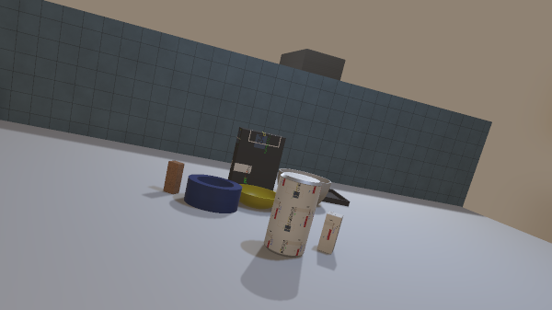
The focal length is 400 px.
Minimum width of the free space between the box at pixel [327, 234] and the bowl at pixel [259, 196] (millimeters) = 170 millimetres
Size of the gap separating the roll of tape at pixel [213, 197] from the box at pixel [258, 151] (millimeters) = 70 millimetres
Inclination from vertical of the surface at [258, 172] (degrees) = 0°
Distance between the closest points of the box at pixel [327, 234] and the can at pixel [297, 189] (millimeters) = 39 millimetres
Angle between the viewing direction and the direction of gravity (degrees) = 84°
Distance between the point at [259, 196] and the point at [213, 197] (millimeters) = 198 millimetres
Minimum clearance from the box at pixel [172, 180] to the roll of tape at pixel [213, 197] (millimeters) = 23 millimetres
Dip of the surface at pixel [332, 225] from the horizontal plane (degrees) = 90°
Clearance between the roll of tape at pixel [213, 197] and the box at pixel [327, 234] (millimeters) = 185 millimetres
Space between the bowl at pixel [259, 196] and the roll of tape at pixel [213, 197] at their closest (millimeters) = 7 millimetres
